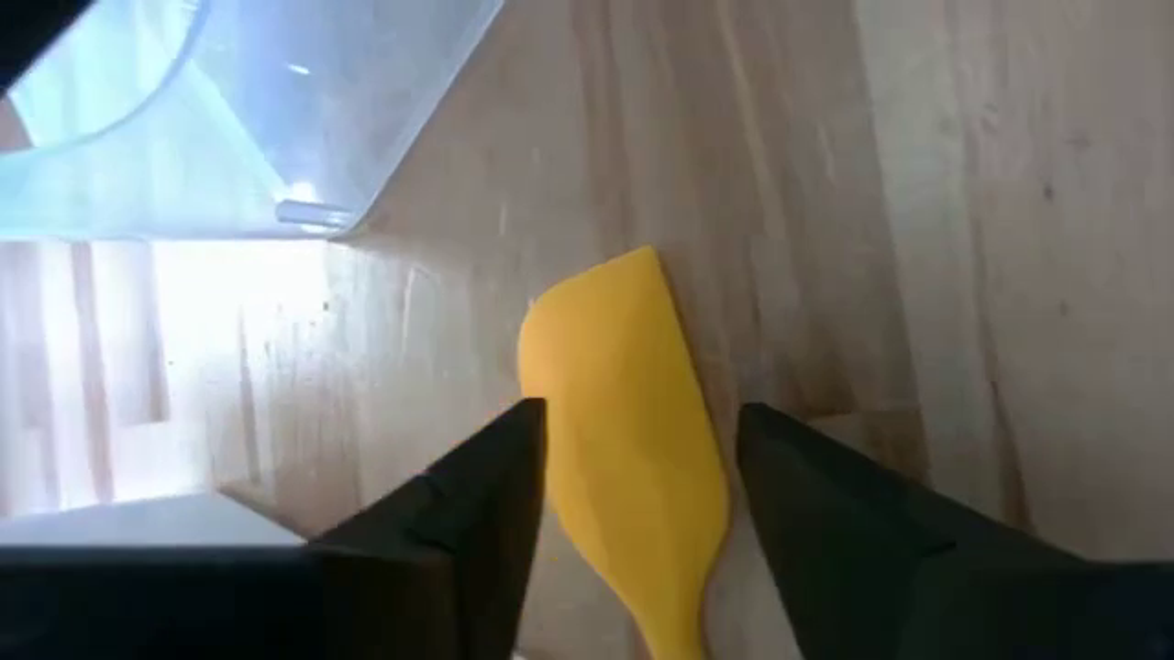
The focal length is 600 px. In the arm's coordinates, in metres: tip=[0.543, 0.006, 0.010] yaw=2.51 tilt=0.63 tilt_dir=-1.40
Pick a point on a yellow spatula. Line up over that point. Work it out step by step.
Yellow spatula: pixel (624, 440)
Going straight down, the gripper lands at: (646, 439)
Offset right in the picture ≈ 0.001 m
Offset up in the picture ≈ 0.001 m
Picture right, in the arm's axes = (cos(yaw), sin(yaw)) = (cos(2.51), sin(2.51)) = (-0.807, 0.590)
Picture up, in the arm's axes = (-sin(yaw), cos(yaw)) = (-0.590, -0.807)
Move = offset right × picture right + offset up × picture up = 0.001 × (-0.807, 0.590) + 0.001 × (-0.590, -0.807) = (-0.001, 0.000) m
New position = tip + move = (0.543, 0.006) + (-0.001, 0.000) = (0.542, 0.006) m
Length of the move = √((-0.001)² + 0.000²) = 0.001 m
Lined up to begin with (within 0.02 m)? 0.001 < 0.02, so yes
